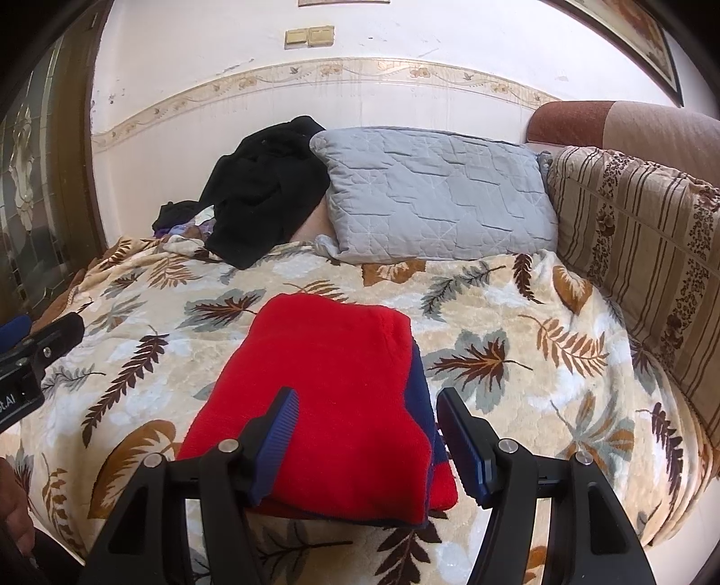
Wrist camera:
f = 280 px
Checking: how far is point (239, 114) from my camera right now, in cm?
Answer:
About 70.1 centimetres.
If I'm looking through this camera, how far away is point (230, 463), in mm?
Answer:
About 64 millimetres.
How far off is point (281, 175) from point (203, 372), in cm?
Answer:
About 51.6 centimetres.
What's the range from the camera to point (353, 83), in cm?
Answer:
About 66.9 centimetres.
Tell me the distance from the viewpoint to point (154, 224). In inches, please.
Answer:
About 31.0 inches.
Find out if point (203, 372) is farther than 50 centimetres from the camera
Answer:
Nope.
